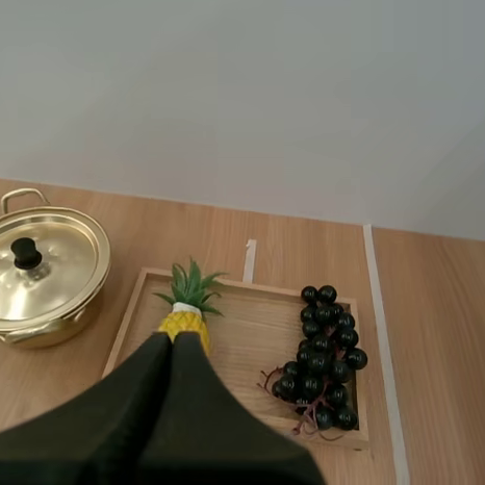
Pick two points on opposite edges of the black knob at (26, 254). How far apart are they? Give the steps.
True size ≈ 3.4 cm
Endpoints: (22, 237), (30, 269)
Apparent size = sqrt((30 - 22)^2 + (269 - 237)^2) = 33 px
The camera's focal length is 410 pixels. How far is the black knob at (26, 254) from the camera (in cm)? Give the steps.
Depth = focal length * true size / apparent size = 410 * 3.4 / 33 = 42.2 cm
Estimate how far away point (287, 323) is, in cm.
46.8
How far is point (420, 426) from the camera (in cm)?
40.3
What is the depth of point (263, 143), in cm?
51.3
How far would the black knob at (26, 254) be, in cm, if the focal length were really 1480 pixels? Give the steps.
Depth = focal length * true size / apparent size = 1480 * 3.4 / 33 = 152.5 cm
